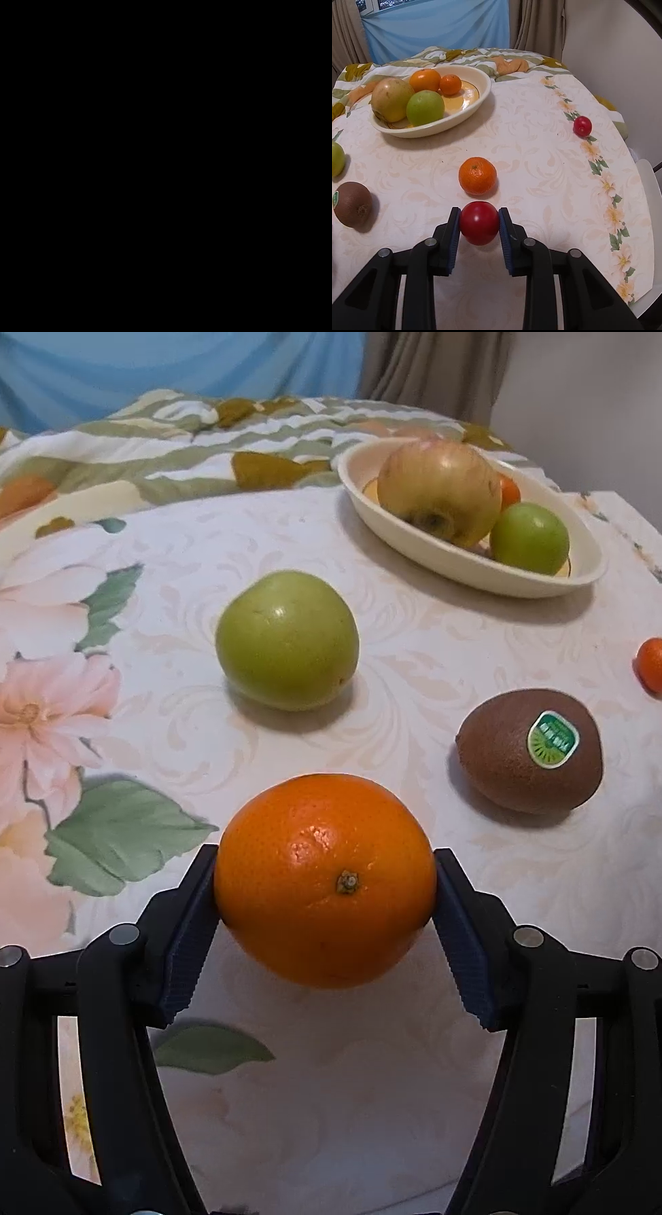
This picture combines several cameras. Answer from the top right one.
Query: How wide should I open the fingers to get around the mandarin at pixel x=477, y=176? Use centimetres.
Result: That'd be about 3.6cm.
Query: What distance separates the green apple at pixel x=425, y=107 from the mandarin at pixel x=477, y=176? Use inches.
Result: Roughly 4.3in.
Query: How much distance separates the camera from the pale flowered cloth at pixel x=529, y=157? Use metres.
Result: Somewhere near 0.177m.
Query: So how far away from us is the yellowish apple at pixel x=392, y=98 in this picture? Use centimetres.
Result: Its depth is about 16.6cm.
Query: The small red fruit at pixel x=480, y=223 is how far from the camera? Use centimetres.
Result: The camera is 10.0cm from the small red fruit at pixel x=480, y=223.
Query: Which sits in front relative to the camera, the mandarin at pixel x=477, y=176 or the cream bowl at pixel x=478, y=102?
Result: The mandarin is nearer.
